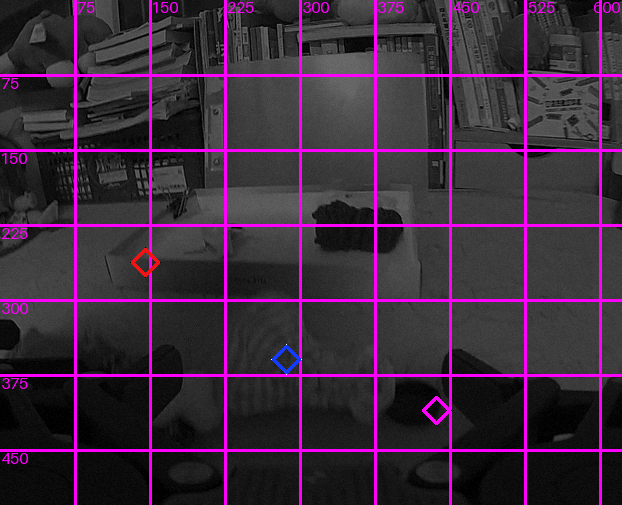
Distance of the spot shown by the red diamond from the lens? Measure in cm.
around 37.4 centimeters

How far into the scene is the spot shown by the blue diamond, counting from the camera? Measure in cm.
around 21.8 centimeters

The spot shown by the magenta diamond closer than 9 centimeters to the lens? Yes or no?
no

